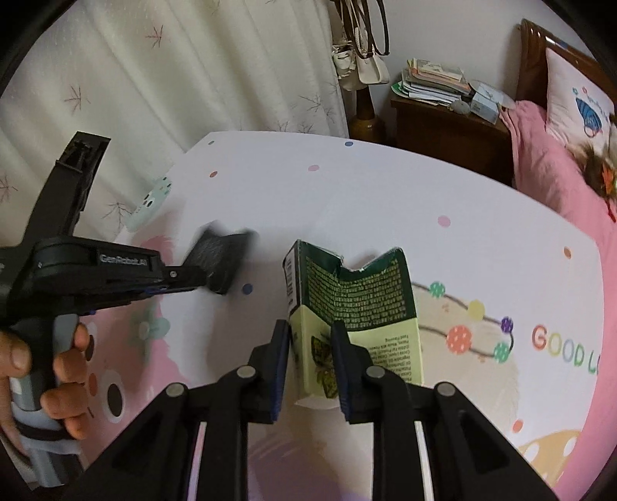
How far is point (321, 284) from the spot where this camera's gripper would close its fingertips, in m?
0.027

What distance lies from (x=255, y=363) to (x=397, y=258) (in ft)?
0.346

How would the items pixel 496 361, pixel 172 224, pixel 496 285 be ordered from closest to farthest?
1. pixel 496 361
2. pixel 496 285
3. pixel 172 224

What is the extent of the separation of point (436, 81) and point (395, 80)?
254mm

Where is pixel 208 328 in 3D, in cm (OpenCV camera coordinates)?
(-9.2, 5.8, 19.6)

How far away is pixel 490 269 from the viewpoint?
0.159 m

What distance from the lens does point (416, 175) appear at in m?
0.223

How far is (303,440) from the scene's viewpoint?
13.7 cm

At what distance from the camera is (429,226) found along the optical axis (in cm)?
19.2

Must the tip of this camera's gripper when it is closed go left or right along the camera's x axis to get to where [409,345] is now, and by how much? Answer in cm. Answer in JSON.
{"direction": "right", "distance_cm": 5.3}

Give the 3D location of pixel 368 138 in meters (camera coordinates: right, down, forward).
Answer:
(0.268, -0.568, 0.934)

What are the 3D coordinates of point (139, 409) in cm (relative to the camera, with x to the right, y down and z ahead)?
(-18.2, 15.6, 16.9)

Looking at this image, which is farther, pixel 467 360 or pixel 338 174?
pixel 338 174

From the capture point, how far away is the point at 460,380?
5.10 inches

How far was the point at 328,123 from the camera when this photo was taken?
25.90 inches

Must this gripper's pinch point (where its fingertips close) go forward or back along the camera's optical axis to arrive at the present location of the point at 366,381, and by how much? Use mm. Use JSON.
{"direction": "back", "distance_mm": 58}

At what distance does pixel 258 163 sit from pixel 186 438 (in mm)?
308

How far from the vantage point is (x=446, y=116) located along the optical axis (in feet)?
1.858

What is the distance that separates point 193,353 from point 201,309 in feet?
0.142

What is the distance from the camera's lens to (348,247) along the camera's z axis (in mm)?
201

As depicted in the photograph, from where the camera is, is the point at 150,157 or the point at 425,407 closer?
the point at 425,407

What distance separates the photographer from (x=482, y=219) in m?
0.181

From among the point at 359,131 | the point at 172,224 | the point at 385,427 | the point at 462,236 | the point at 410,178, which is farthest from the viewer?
the point at 359,131

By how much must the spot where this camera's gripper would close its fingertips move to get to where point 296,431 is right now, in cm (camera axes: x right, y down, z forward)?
(-1.0, 8.5, 1.2)

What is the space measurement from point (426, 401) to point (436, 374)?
3.77 inches

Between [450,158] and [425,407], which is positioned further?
[450,158]

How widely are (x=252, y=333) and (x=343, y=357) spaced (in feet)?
0.385
